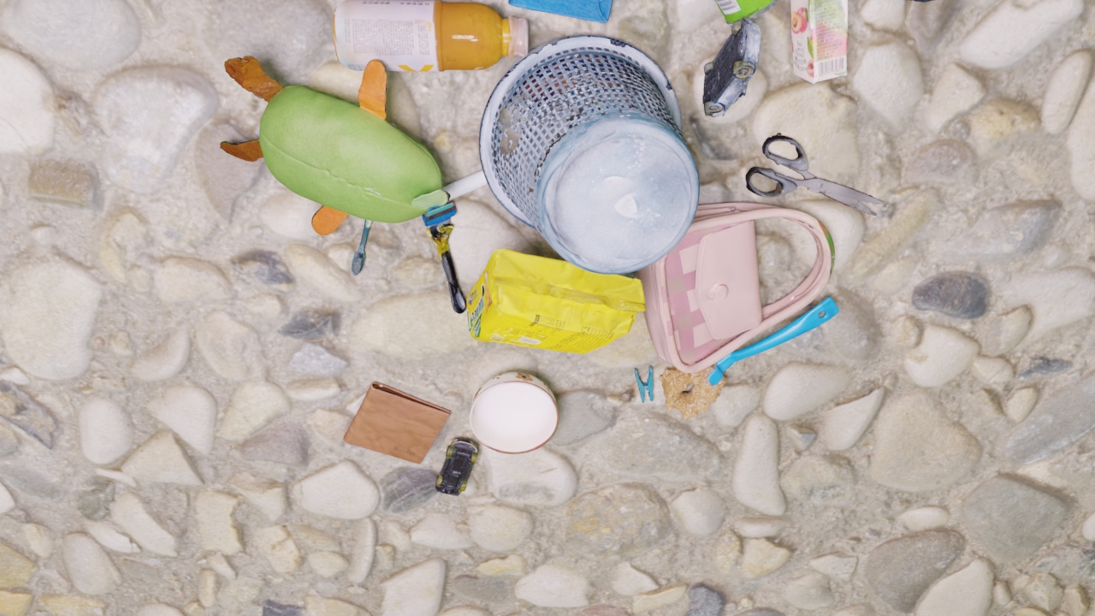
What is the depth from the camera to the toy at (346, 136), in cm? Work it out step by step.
Opposite edges: (222, 148), (428, 149)
True size across the view ≈ 21.4 cm
Apparent size = √((428 - 222)² + (149 - 148)²) = 206 px
Focal length ≈ 780 px
Depth = focal length · true size / apparent size = 780 · 21.4 / 206 = 81.0 cm
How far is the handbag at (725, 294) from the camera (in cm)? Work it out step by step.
Opposite edges: (649, 333), (824, 226)
True size across the view ≈ 24.4 cm
Apparent size = √((824 - 649)² + (333 - 226)²) = 205 px
Depth = focal length · true size / apparent size = 780 · 24.4 / 205 = 92.8 cm
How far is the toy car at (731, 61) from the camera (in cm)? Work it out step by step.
Opposite edges: (760, 31), (704, 111)
True size across the view ≈ 9.9 cm
Apparent size = √((760 - 704)² + (111 - 31)²) = 98 px
Depth = focal length · true size / apparent size = 780 · 9.9 / 98 = 78.8 cm
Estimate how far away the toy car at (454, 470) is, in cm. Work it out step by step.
Opposite edges: (467, 439), (448, 494)
True size across the view ≈ 8.0 cm
Apparent size = √((467 - 448)² + (494 - 439)²) = 58 px
Depth = focal length · true size / apparent size = 780 · 8.0 / 58 = 107.6 cm
